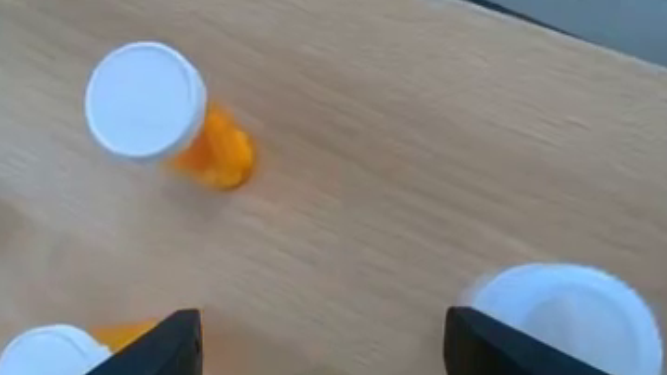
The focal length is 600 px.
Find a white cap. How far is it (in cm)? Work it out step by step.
Position in the image: (145, 90)
Edges: (86, 102), (205, 102)
Apparent size = 205 - 86 = 119 px
Physical size ~ 2.7 cm
Distance = focal length * physical size / apparent size = 600 * 2.7 / 119 = 13.6 cm
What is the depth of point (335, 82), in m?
0.187
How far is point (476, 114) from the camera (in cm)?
17.6
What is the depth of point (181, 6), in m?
0.202
